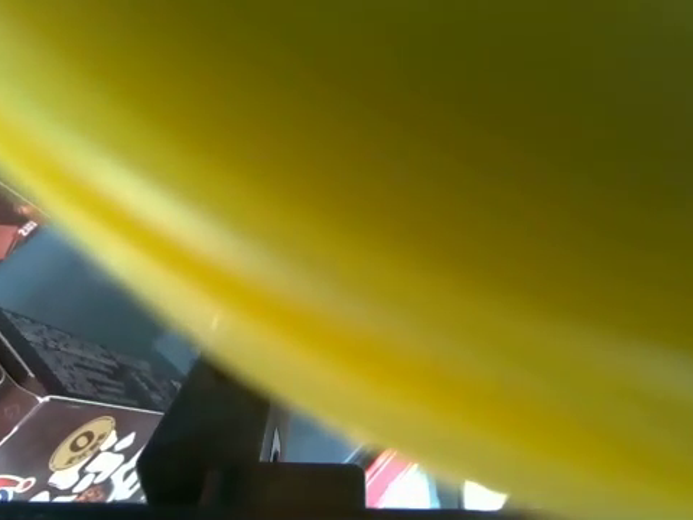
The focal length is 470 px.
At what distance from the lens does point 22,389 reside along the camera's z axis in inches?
4.87

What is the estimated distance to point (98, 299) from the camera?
270 millimetres

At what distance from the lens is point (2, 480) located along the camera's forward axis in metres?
0.128

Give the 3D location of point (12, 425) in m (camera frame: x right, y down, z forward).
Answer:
(-0.085, 0.042, 0.122)

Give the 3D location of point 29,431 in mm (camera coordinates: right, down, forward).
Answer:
(-84, 45, 126)

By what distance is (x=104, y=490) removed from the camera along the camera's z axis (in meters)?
0.177

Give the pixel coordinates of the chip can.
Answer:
[478,188]

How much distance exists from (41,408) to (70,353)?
3.4cm

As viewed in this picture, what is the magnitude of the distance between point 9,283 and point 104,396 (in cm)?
17.1

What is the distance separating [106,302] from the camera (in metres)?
0.270

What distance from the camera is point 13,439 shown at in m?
0.123

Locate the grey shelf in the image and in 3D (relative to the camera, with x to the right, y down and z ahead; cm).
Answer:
(117, 306), at (-12.9, 2.7, 27.0)

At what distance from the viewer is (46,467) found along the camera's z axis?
0.140 meters

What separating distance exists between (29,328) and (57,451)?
38 millimetres

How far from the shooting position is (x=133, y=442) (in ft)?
0.567
